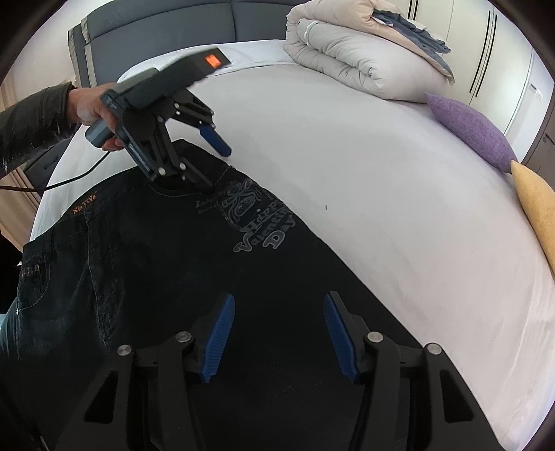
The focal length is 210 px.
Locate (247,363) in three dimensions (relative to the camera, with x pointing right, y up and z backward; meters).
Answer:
(-0.022, -0.087, -0.134)

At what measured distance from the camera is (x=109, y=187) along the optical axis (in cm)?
23.3

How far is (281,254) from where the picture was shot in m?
0.185

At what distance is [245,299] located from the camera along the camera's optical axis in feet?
0.537

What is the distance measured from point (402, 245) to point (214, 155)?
26.2 cm

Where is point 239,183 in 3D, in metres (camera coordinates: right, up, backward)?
(-0.043, 0.065, -0.227)

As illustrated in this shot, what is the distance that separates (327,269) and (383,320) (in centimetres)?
6.4

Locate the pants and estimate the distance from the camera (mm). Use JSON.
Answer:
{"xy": [156, 278], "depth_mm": 172}

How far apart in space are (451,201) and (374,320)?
0.762 ft

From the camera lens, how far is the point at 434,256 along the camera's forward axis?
18.3 centimetres

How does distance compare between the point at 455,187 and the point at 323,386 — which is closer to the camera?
the point at 323,386

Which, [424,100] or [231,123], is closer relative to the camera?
[231,123]

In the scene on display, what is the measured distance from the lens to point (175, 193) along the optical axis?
8.77 inches

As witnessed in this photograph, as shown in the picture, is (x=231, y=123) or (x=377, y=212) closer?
(x=377, y=212)

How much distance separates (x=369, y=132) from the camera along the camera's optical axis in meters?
0.320

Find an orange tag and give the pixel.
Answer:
(84, 205)

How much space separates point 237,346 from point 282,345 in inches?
1.30

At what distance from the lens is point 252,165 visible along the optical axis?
253 millimetres

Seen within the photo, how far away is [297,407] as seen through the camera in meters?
0.115
